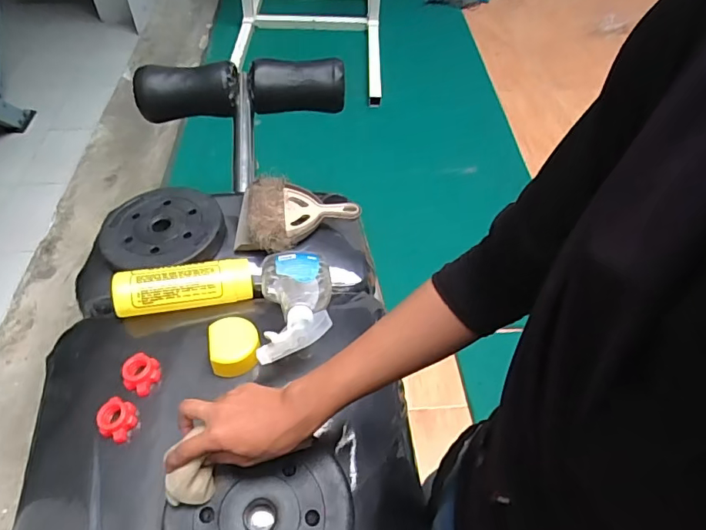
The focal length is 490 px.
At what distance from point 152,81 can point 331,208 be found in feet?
2.012

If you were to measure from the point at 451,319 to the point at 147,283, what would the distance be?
1.376 feet

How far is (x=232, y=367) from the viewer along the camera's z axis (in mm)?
567

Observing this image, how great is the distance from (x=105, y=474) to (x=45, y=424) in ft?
0.377

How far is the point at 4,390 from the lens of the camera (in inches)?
46.54

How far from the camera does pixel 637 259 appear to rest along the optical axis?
8.00 inches

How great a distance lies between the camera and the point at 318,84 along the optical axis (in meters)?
1.119

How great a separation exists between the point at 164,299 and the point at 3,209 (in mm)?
1717

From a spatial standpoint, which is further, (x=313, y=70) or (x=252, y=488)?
(x=313, y=70)

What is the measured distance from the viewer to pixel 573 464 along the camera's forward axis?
23.4 centimetres

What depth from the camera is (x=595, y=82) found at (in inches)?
83.24

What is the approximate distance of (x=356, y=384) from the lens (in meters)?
0.433

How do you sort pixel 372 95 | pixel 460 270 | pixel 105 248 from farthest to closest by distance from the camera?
1. pixel 372 95
2. pixel 105 248
3. pixel 460 270

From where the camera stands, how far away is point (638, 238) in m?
0.204

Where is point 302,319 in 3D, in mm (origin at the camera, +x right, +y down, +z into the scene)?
(-59, 62, 560)

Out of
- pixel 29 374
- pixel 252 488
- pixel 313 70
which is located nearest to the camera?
pixel 252 488

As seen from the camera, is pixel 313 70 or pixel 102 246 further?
pixel 313 70

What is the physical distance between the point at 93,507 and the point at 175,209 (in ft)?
1.390

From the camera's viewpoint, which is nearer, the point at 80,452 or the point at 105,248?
the point at 80,452

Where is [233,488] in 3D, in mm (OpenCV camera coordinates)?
(-120, 224, 491)

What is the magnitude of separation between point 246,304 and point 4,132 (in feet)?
7.106

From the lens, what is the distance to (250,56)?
2342mm

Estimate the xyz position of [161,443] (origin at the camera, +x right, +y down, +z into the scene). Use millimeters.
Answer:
(-211, 195, 533)
